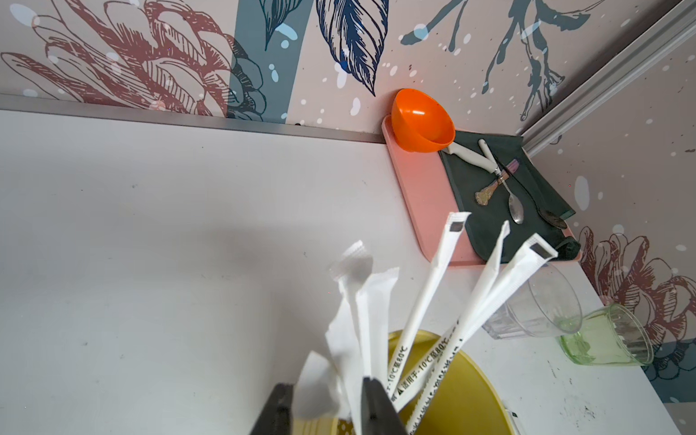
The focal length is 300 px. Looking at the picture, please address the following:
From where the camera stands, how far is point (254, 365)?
27.0 centimetres

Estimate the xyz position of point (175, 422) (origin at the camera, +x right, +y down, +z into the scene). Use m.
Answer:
(-0.135, 0.151, 0.226)

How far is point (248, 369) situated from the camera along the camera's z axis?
10.49 inches

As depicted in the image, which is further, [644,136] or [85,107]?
[644,136]

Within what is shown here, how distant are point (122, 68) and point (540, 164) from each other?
0.805 m

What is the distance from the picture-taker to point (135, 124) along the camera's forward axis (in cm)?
32.9

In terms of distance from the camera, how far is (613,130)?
612 millimetres

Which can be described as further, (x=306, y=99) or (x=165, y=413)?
(x=306, y=99)

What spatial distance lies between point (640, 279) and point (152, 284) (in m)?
0.784

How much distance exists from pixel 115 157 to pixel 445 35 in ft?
1.517

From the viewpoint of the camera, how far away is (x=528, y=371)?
1.365ft

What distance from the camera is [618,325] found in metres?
0.445

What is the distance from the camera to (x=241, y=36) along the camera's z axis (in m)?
0.355

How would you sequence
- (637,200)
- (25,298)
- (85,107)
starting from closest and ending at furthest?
(25,298)
(85,107)
(637,200)

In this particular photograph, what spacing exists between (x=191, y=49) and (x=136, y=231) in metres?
0.208

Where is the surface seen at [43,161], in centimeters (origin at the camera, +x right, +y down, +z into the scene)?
(-29.0, -5.0, 26.9)

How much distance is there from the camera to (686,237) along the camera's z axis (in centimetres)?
53.7

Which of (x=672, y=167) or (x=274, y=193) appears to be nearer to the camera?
(x=274, y=193)

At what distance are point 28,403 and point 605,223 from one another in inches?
33.68

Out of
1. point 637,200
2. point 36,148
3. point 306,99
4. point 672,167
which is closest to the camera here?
point 36,148

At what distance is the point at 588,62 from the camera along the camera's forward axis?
2.062 feet

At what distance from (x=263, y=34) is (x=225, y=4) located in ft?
0.167

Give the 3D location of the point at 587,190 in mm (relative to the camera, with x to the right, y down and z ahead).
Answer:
(487, -51, 652)
